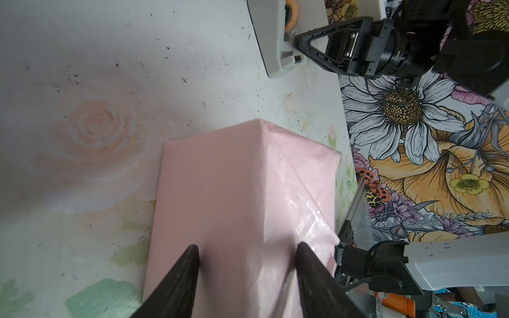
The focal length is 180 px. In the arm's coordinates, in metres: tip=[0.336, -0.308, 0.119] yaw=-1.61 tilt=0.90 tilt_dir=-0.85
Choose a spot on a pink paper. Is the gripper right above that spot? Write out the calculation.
Pink paper: pixel (246, 191)
Going straight down, the gripper lands at: (246, 256)
Error right in the picture ≈ -0.012 m
Error up in the picture ≈ 0.033 m
Picture right, in the arm's axes = (cos(yaw), sin(yaw)) = (cos(-1.61), sin(-1.61)) = (-0.039, -0.999)
Picture up, in the arm's axes = (-sin(yaw), cos(yaw)) = (0.999, -0.039)
Move = error right × picture right + error up × picture up = -0.012 × (-0.039, -0.999) + 0.033 × (0.999, -0.039) = (0.033, 0.011) m
Goal = tip + move = (0.336, -0.308) + (0.033, 0.011) = (0.369, -0.297) m
Length of the move = √(0.033² + 0.011²) = 0.035 m
Lined up (within 0.02 m)? 0.035 ≥ 0.02, so no
